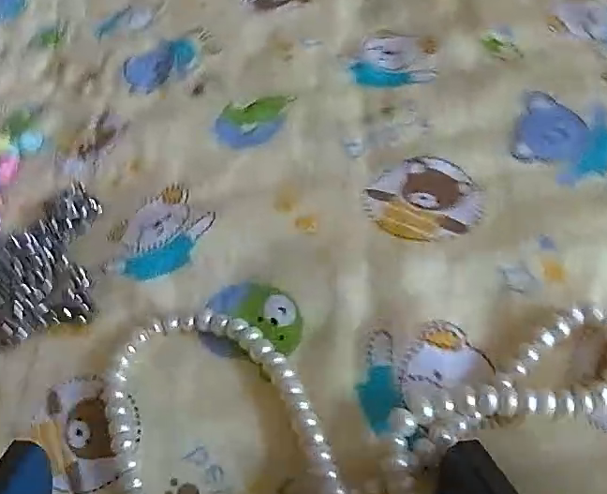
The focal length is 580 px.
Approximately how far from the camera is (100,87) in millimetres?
228

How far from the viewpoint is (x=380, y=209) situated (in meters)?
0.156

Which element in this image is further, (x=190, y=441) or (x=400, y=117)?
(x=400, y=117)

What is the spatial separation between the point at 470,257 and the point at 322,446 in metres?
0.060

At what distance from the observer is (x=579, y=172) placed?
0.492 ft

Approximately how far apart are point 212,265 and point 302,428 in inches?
2.13

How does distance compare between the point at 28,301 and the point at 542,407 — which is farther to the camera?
the point at 28,301

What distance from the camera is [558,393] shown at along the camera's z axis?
11.5 centimetres

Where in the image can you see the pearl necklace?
(319, 447)

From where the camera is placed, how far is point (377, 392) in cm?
12.5

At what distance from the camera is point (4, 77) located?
10.31 inches

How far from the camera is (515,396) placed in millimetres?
117

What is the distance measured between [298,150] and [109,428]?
98mm

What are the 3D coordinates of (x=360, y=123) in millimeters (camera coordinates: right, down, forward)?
(18, -38, 177)

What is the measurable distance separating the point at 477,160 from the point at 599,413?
0.078 m

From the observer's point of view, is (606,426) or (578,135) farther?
(578,135)

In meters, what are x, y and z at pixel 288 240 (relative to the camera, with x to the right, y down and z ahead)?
(-0.004, -0.002, 0.155)

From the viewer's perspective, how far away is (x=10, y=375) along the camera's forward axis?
0.476ft
